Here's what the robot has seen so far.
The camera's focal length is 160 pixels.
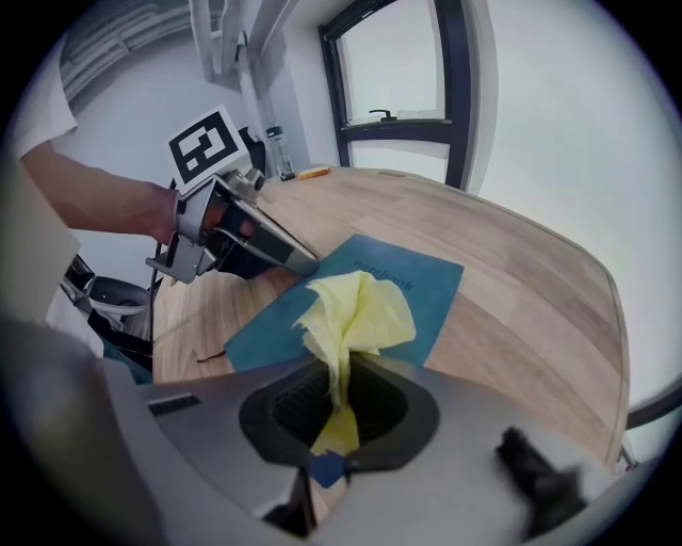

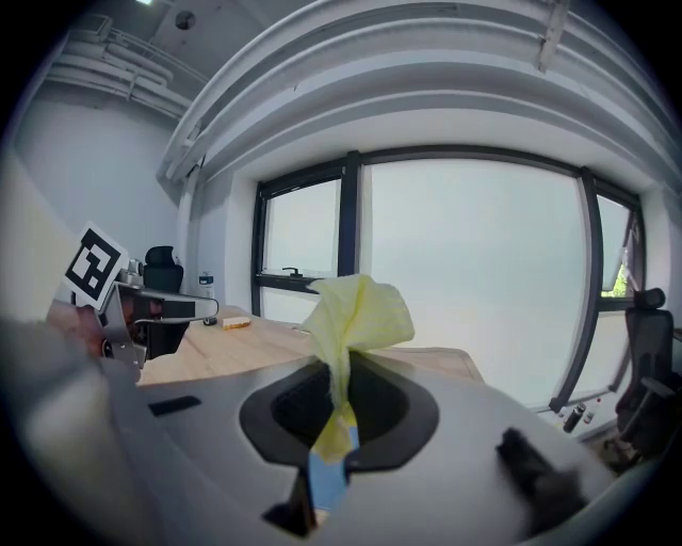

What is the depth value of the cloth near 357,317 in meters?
0.106
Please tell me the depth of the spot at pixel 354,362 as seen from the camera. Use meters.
0.090
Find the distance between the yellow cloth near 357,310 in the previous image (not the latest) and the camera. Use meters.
0.109
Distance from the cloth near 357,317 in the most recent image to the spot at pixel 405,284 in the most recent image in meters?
0.876
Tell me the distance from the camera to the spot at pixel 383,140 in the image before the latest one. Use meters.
0.807
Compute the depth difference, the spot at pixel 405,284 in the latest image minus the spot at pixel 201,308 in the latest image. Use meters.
0.749
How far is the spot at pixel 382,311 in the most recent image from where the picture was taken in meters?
0.107
